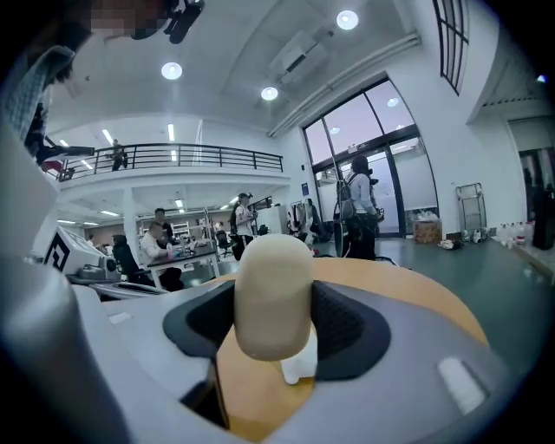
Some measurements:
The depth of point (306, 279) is 0.085 metres.
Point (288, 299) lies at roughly 0.077 metres from the camera.
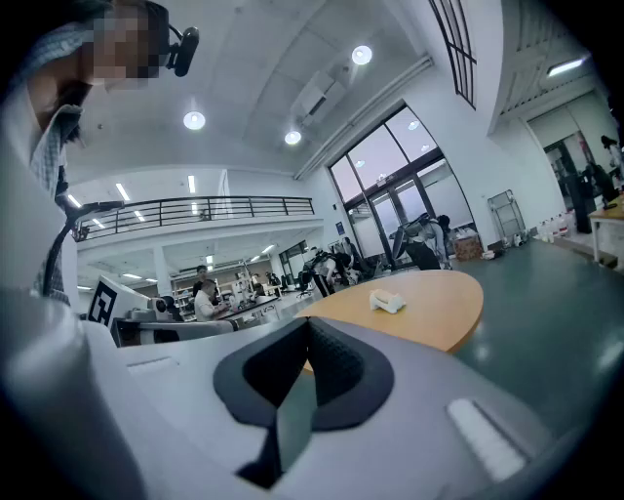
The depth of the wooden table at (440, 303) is 0.434 metres.
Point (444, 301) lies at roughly 0.432 metres from the camera.
